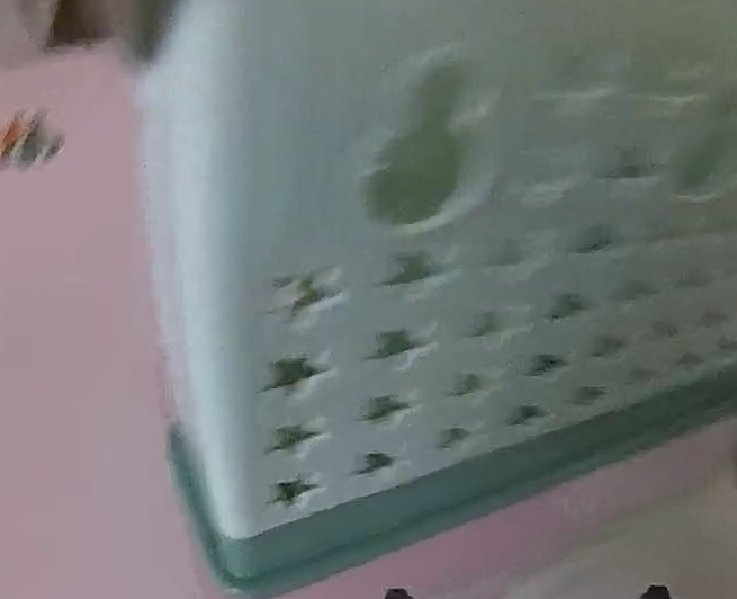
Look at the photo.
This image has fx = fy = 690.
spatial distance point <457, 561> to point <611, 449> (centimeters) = 5.5
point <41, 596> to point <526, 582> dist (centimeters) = 11.6
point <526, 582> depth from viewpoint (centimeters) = 15.1
